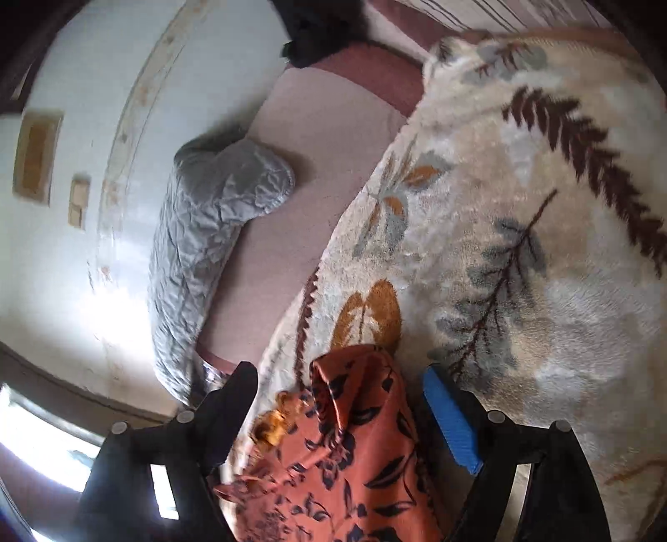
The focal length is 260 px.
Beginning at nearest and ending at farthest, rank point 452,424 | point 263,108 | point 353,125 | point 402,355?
point 452,424 → point 402,355 → point 353,125 → point 263,108

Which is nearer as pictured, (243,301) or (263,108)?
(263,108)

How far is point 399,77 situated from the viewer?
0.282 metres

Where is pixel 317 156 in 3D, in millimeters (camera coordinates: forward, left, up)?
(341, 31, 204)

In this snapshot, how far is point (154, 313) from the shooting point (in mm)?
446

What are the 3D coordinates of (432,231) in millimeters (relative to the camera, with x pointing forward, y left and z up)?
(205, -81, 54)

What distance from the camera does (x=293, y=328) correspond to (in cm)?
41.7

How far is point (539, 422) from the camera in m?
0.089

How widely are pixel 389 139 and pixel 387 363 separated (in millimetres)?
324

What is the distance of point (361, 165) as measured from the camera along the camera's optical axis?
351 millimetres

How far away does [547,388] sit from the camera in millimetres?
92

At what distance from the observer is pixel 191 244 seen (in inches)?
13.57

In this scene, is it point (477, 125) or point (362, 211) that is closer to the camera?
point (477, 125)

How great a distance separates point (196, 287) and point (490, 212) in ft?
1.379

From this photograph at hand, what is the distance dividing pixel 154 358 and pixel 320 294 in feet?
1.601

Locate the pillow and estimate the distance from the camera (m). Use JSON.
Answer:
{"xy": [209, 234], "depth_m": 0.345}

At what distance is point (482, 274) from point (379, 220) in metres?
0.161

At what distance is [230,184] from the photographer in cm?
32.0
